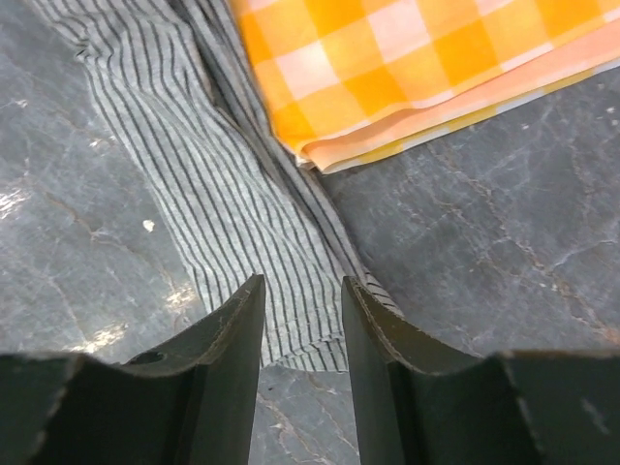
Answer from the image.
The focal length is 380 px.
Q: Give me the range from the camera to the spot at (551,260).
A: That's 22.1 cm.
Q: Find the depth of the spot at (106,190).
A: I'd estimate 22.4 cm.
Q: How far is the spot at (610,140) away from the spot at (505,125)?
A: About 5.8 cm apart.
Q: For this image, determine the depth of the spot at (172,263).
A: 23.2 cm or so.
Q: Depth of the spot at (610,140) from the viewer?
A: I'd say 20.5 cm.
